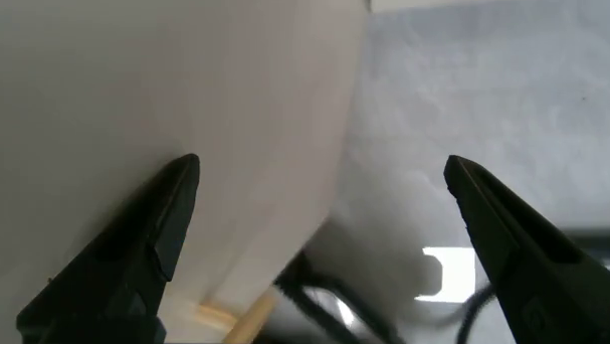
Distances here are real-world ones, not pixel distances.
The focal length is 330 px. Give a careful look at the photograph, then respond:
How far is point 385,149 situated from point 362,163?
5.6 cm

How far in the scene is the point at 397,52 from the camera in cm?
66.5

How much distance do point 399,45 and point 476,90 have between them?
0.565 feet

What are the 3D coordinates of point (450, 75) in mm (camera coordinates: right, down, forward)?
(283, -187, 641)

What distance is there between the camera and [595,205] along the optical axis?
25.27 inches

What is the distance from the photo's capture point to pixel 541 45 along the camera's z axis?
595 millimetres

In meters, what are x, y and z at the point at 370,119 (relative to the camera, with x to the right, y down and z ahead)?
(0.137, -0.111, 0.693)

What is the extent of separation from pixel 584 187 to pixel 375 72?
0.46 meters

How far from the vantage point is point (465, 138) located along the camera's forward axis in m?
0.66

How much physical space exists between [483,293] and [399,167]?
1.070ft

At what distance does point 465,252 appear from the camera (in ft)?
2.27

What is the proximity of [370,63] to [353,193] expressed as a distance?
0.900ft

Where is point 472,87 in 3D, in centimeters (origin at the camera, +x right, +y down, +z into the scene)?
(32.1, -16.3, 63.2)

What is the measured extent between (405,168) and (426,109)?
0.13 metres

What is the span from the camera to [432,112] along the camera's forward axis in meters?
0.66

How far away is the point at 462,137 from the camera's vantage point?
0.66 metres

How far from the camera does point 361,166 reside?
70.6 centimetres

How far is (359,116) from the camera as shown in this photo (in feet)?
2.29
